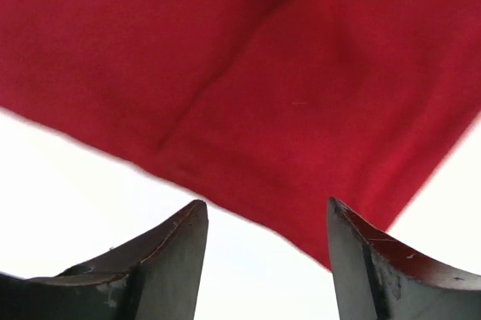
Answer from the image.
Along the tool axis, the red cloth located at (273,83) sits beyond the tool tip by 2.6 inches.
